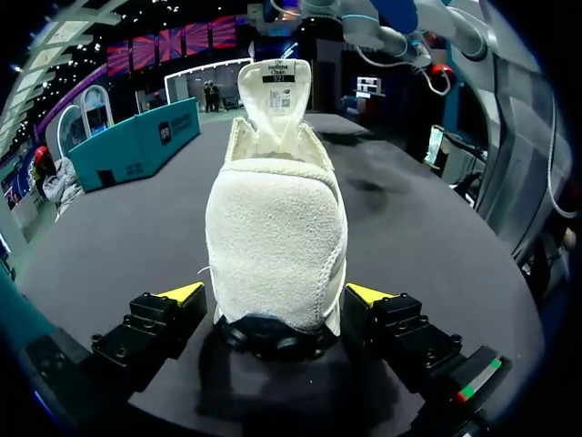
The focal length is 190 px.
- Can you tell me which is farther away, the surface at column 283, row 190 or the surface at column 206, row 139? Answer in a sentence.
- The more distant is the surface at column 206, row 139.
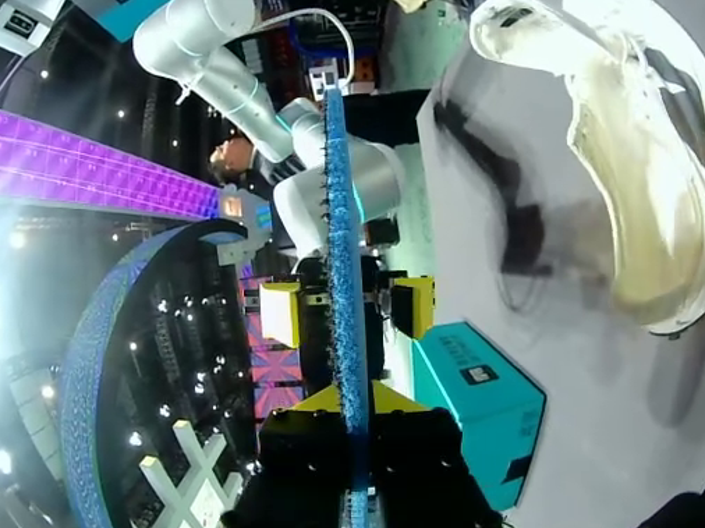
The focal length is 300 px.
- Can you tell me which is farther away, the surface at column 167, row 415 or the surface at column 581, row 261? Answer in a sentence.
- The more distant is the surface at column 167, row 415.
